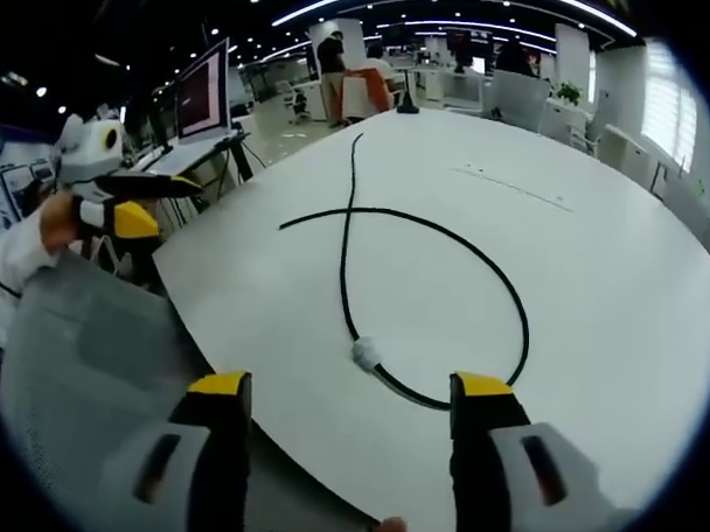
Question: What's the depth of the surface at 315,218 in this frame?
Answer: 16.2 in or so.

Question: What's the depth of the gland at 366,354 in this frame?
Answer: 8.8 in or so.

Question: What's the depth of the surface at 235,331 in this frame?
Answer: 10.9 in or so.

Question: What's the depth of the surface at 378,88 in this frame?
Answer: 85.1 in or so.

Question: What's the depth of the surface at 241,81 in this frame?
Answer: 155.2 in or so.

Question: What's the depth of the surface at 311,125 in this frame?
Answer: 140.3 in or so.

